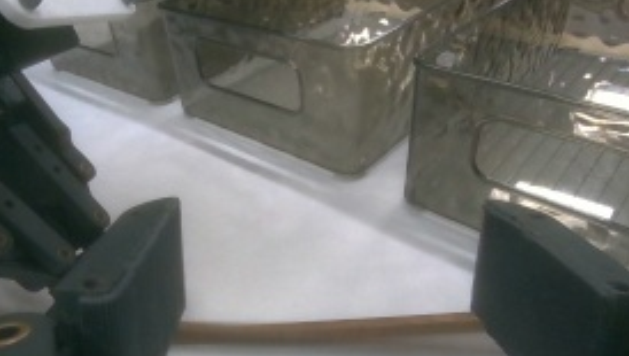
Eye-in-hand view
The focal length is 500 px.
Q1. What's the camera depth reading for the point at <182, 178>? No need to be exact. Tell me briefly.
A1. Relative to the camera, the point at <182, 178> sits at a depth of 0.29 m.

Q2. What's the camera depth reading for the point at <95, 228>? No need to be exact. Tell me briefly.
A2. Relative to the camera, the point at <95, 228> sits at a depth of 0.19 m.

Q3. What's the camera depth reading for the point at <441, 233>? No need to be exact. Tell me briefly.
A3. Relative to the camera, the point at <441, 233> sits at a depth of 0.24 m.

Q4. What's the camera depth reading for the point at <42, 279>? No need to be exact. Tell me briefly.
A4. Relative to the camera, the point at <42, 279> sits at a depth of 0.16 m.

